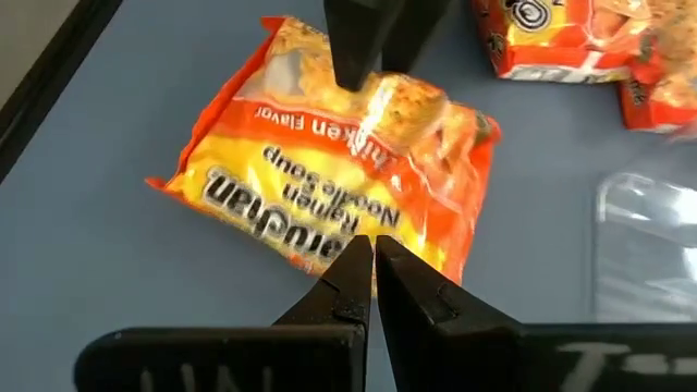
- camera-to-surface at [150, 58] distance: 19 centimetres
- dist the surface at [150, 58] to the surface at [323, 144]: 12 centimetres
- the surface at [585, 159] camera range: 22 centimetres
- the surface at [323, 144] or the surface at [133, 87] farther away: the surface at [133, 87]
